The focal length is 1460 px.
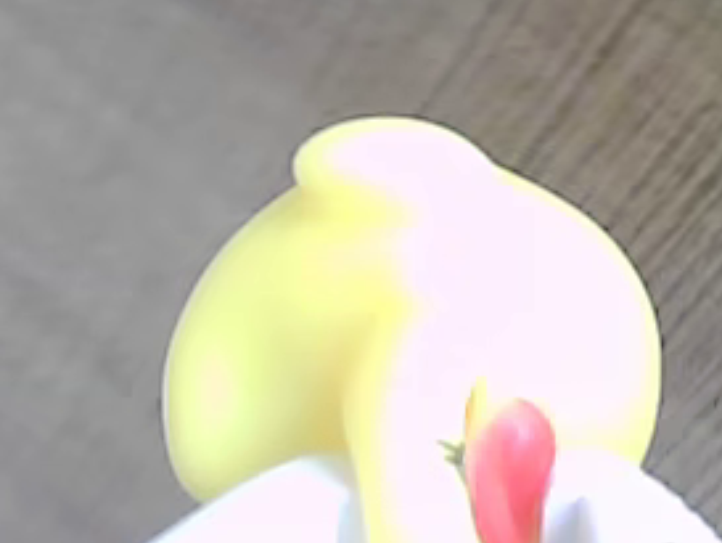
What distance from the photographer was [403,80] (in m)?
0.128

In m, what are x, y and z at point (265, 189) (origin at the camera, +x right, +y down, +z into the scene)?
(-0.009, -0.008, 0.140)

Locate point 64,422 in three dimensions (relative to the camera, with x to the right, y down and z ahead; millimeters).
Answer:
(-35, 18, 169)

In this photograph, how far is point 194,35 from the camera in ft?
0.438

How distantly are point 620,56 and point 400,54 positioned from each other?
1.9 centimetres

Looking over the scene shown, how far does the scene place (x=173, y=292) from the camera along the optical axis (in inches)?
5.95

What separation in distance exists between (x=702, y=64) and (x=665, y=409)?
0.035 m

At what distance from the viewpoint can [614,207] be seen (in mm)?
127

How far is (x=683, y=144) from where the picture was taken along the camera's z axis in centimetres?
12.2

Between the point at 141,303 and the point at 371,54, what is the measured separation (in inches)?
1.67

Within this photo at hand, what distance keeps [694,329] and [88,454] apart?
0.077 m

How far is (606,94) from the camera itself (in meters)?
0.122

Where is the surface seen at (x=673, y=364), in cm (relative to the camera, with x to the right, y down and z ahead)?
(2.9, 0.9, 13.3)

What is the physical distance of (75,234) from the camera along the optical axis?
153 millimetres

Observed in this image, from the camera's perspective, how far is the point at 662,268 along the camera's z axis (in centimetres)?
12.8

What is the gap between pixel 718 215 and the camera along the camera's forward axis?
0.405ft
